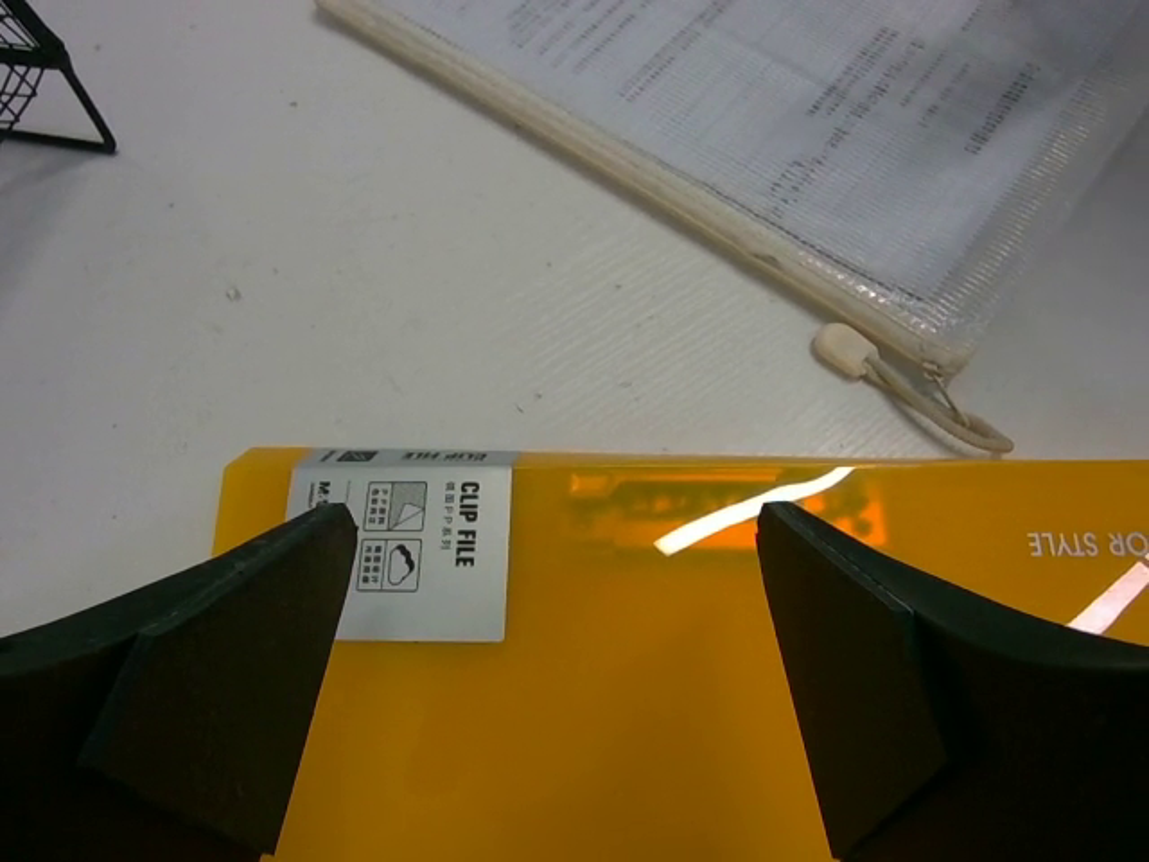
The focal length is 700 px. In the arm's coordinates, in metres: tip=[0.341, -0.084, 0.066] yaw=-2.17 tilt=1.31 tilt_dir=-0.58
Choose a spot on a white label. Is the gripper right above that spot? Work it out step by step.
White label: pixel (433, 510)
Going straight down, the gripper lands at: (573, 582)
Error right in the image ≈ -0.042 m
Error up in the image ≈ 0.022 m
Image right, in the arm's axes = (cos(yaw), sin(yaw)) = (cos(-2.17), sin(-2.17)) = (-0.564, -0.826)
Image up, in the arm's axes = (-sin(yaw), cos(yaw)) = (0.826, -0.564)
Move = error right × image right + error up × image up = -0.042 × (-0.564, -0.826) + 0.022 × (0.826, -0.564) = (0.042, 0.022) m
Target = tip + move = (0.341, -0.084) + (0.042, 0.022) = (0.383, -0.062) m
Distance to move = √(0.042² + 0.022²) = 0.047 m
Lined up (within 0.02 m)? 0.047 ≥ 0.02, so no
